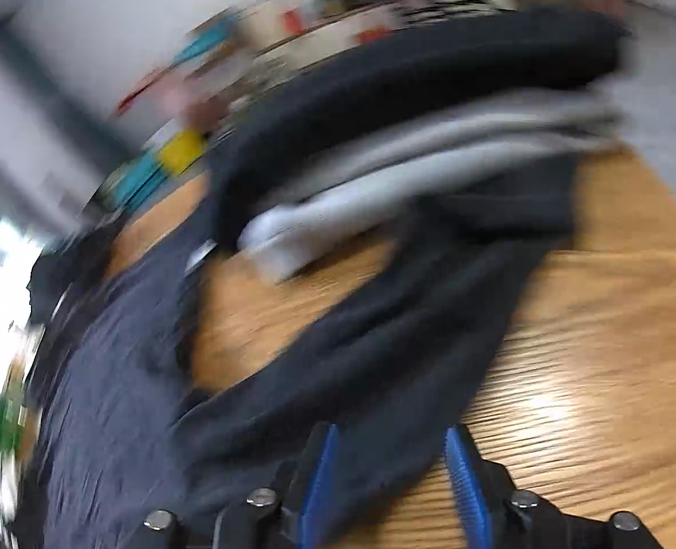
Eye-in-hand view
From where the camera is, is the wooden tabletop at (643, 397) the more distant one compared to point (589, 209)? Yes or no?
No.
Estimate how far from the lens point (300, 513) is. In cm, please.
6.5 cm.
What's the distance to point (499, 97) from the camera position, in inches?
8.3 in.
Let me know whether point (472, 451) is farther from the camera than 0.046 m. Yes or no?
Yes.
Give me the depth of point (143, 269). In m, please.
0.441 m.
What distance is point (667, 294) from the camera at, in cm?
14.2 cm.
